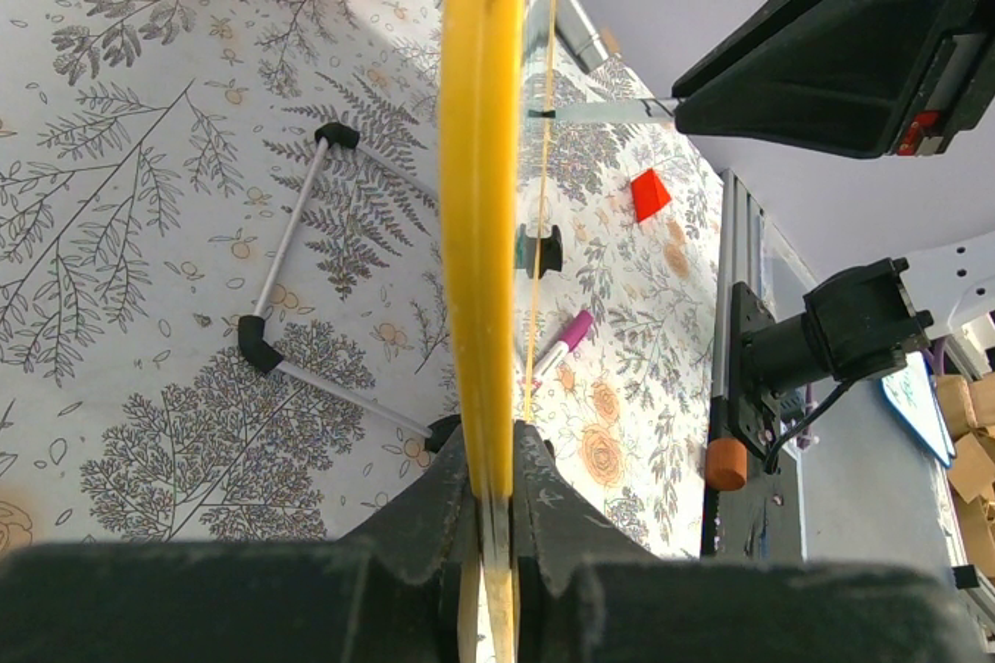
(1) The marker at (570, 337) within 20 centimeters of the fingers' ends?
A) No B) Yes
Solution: A) No
